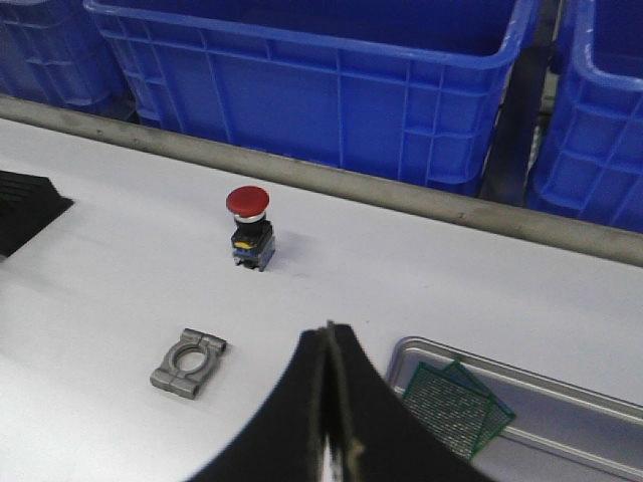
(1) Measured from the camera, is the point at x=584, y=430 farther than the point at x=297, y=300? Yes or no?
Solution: No
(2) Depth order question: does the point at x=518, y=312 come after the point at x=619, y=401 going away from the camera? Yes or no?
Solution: Yes
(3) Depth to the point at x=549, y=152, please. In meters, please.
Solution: Close to 0.463 m.
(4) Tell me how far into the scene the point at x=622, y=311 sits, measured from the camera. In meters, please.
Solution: It's about 0.435 m away.
